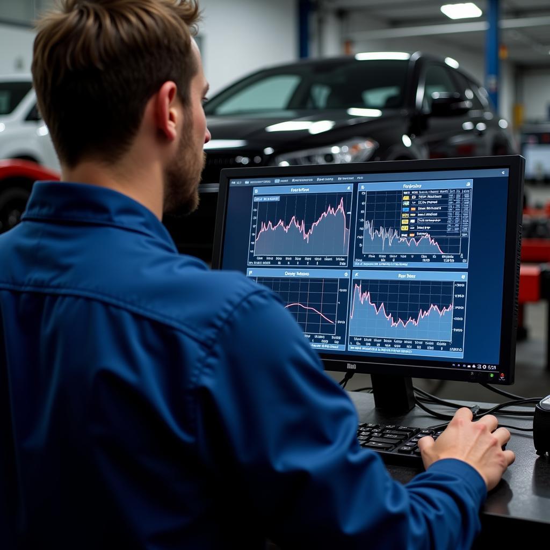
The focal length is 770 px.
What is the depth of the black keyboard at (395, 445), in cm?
133.7
